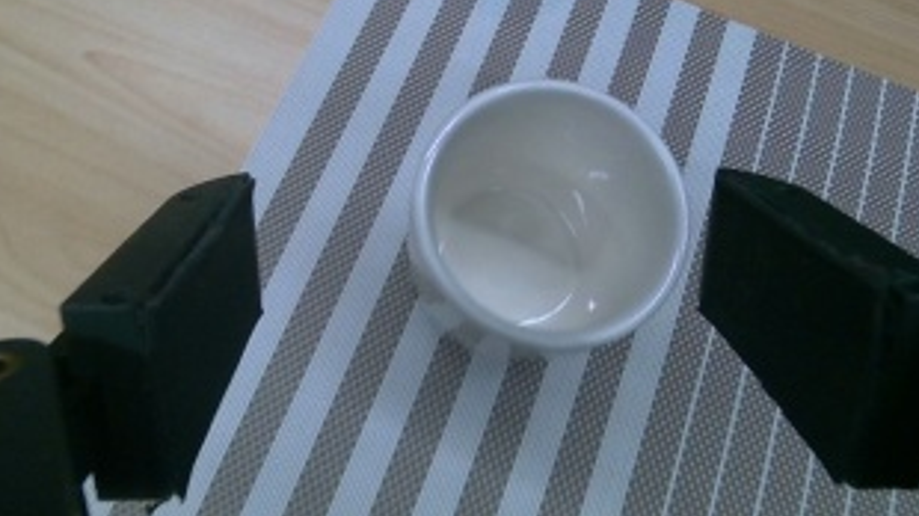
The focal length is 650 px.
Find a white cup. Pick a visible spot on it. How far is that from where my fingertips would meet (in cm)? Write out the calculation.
Where the fingertips would meet: pixel (479, 203), depth: about 11.2 cm
White cup: pixel (549, 203), depth: about 20.1 cm
Forward = object depth - fingertip depth = 20.1 - 11.2 = 8.9 cm
Right of the fingertips: about 2.9 cm
Down from the fingertips: about 0.5 cm
Distance = sqrt(forward^2 + right^2 + down^2) = sqrt(8.9^2 + 2.9^2 + 0.5^2) = 9.4 cm
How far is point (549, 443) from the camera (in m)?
0.194
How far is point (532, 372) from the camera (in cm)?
20.0
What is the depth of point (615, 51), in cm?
23.7
